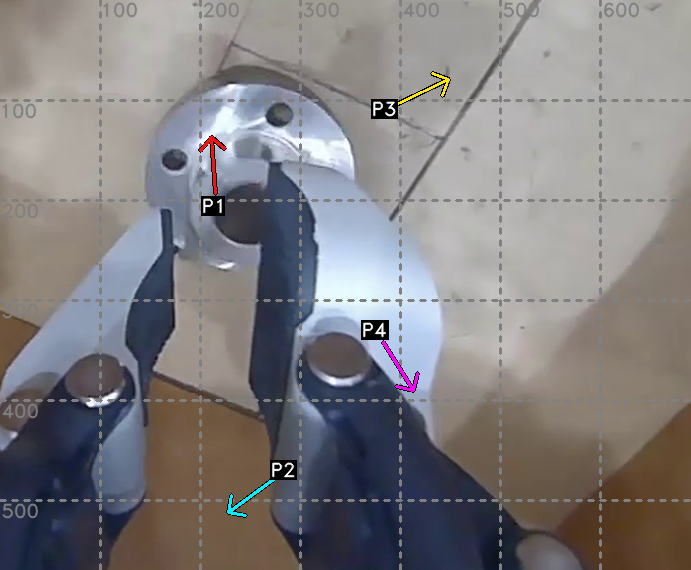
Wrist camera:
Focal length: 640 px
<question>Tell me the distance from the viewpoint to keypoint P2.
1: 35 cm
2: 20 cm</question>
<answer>2: 20 cm</answer>
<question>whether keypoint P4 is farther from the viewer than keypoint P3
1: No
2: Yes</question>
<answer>1: No</answer>
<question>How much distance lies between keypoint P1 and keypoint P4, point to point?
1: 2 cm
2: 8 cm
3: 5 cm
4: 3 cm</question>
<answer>2: 8 cm</answer>
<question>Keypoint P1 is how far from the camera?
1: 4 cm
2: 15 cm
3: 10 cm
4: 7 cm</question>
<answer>2: 15 cm</answer>
